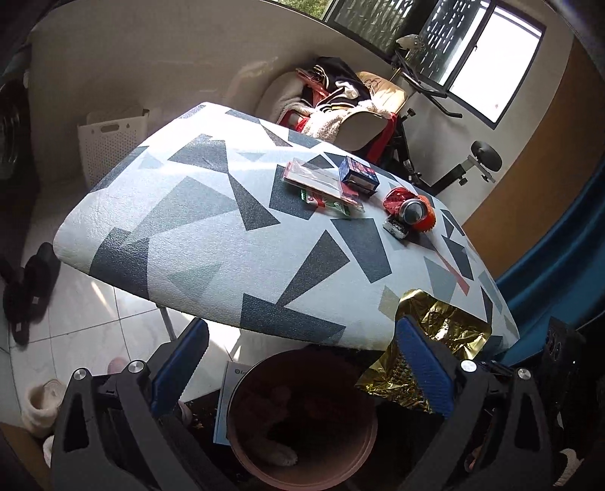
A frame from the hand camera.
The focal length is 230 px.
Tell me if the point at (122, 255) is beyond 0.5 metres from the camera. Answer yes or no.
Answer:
No.
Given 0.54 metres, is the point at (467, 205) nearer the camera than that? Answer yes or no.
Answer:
No.
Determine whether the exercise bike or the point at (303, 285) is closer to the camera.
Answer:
The point at (303, 285).
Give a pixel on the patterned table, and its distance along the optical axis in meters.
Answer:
(227, 241), 0.270 metres
